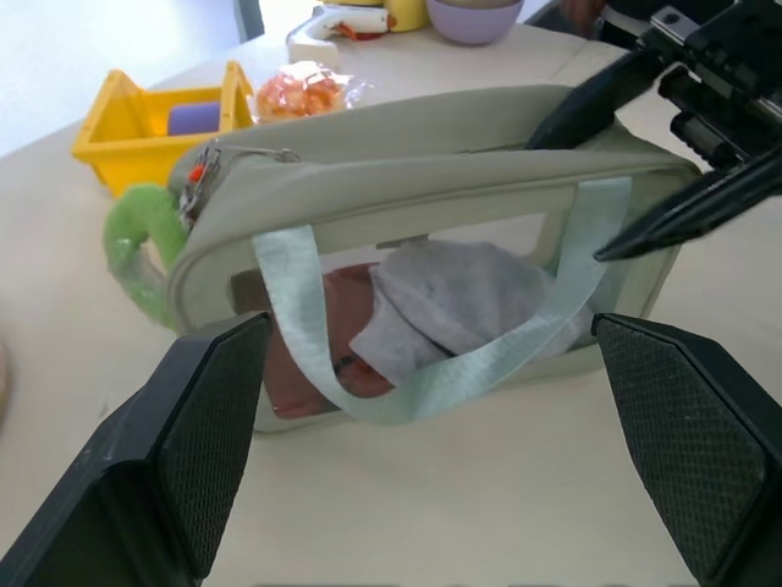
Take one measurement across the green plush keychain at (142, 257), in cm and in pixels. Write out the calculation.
Actual span ~ 6.2 cm
Edge pixels: (140, 310), (147, 183)
Apparent span = sqrt((147 - 140)**2 + (310 - 183)**2) = 127 px
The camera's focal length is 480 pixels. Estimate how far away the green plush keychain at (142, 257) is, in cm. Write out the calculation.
Distance = focal length * actual span / apparent span = 480 * 6.2 / 127 = 23.4 cm
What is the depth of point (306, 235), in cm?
18.2
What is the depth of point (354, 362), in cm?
27.4
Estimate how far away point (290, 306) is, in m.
0.191
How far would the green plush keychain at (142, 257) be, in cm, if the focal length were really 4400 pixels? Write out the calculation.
Distance = focal length * actual span / apparent span = 4400 * 6.2 / 127 = 214.8 cm
